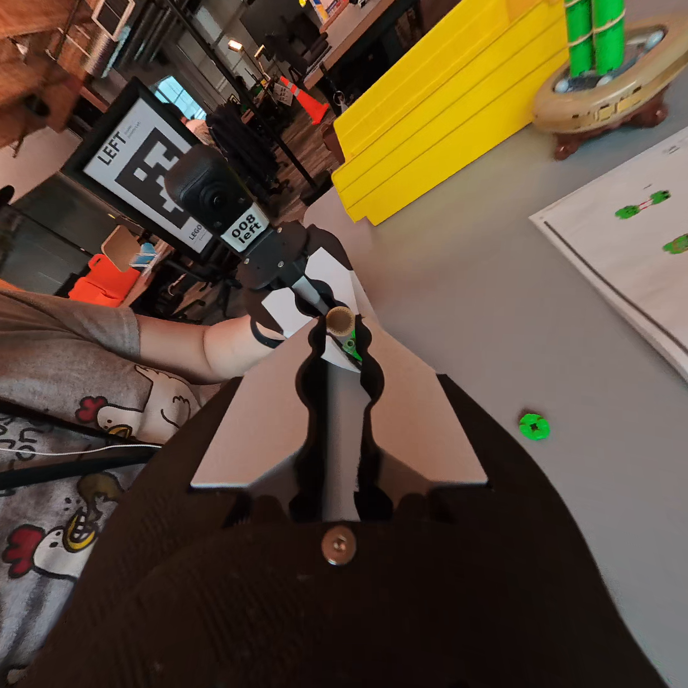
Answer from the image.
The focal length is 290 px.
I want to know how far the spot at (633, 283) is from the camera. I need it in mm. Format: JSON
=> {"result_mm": 190}
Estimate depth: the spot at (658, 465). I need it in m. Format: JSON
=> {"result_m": 0.146}
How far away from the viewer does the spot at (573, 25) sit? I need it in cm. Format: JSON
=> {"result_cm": 22.6}
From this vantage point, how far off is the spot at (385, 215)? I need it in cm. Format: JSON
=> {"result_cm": 42.1}
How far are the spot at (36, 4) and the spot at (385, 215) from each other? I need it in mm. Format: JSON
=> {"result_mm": 6561}
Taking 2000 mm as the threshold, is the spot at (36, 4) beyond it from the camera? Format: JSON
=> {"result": true}
